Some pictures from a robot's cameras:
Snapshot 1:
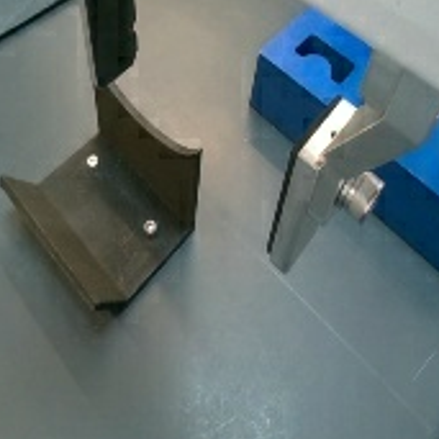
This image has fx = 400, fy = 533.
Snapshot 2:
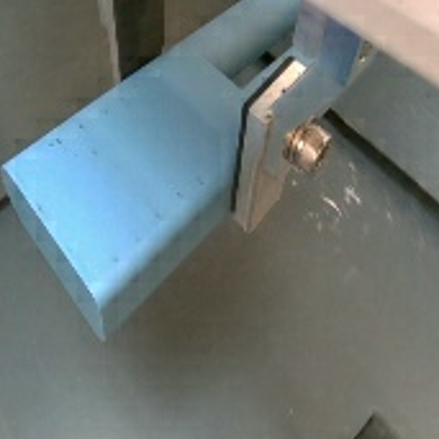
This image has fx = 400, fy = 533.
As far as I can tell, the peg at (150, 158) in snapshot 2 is 125mm from the camera.
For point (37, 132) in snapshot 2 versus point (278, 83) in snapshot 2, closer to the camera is point (278, 83) in snapshot 2.
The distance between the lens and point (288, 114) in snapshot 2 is 111mm.
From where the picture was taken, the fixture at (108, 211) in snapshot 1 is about 333mm away.
